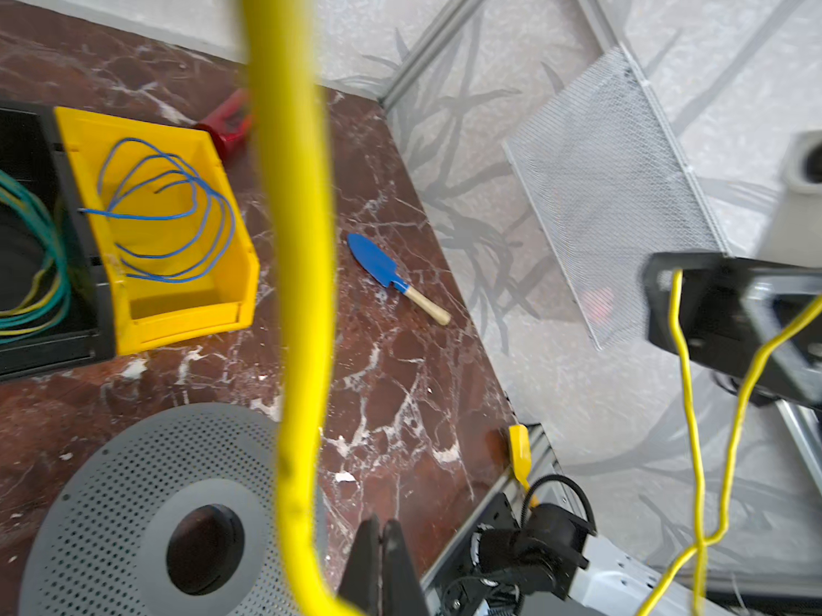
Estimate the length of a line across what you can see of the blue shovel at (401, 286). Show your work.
Actual size ≈ 20.8 cm
Opposite edges: (347, 234), (442, 325)
Size in the image = √((442 - 347)² + (325 - 234)²) = 132 px
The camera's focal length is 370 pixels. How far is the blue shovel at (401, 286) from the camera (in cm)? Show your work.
Depth = focal length × actual size / size in the image = 370 × 20.8 / 132 = 58.3 cm
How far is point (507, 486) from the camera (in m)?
0.632
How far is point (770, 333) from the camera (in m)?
0.189
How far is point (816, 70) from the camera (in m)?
0.446
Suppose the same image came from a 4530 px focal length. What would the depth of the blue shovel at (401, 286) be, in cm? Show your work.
Depth = focal length × actual size / size in the image = 4530 × 20.8 / 132 = 713.8 cm
